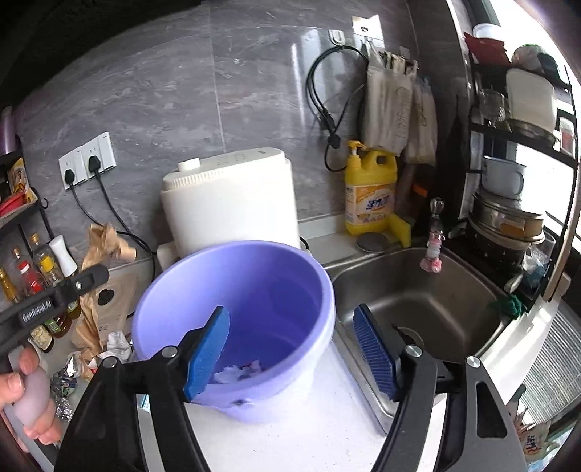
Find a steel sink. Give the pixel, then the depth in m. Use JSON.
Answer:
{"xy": [418, 301], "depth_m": 0.538}

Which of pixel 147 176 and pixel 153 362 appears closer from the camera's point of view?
pixel 153 362

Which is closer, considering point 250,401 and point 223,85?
point 250,401

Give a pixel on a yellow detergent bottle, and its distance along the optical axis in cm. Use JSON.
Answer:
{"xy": [370, 196], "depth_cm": 50.7}

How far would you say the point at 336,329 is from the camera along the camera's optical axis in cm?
33.9

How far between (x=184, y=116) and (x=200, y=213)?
0.919 ft

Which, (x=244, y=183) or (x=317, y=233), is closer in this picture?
(x=244, y=183)

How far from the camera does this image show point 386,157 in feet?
1.596

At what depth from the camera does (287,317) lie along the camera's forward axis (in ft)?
0.988

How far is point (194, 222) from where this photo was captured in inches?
10.62

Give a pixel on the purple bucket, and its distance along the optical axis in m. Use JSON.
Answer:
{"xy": [174, 301], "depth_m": 0.234}

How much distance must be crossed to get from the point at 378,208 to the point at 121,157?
630mm

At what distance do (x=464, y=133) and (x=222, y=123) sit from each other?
602 millimetres

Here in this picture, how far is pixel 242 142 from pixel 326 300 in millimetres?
403

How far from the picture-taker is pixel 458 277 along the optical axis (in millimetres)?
428

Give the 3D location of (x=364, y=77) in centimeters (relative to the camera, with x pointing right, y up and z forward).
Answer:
(18.6, 43.4, 41.8)

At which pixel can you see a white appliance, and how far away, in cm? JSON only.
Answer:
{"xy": [229, 200], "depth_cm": 26.6}

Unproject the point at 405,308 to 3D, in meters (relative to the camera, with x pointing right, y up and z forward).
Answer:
(0.313, -0.163, 0.536)

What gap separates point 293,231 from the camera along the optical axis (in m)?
0.339

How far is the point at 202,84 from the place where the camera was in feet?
1.142

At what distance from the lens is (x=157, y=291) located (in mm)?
212

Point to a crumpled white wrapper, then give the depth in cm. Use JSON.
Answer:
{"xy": [240, 372], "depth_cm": 23.9}
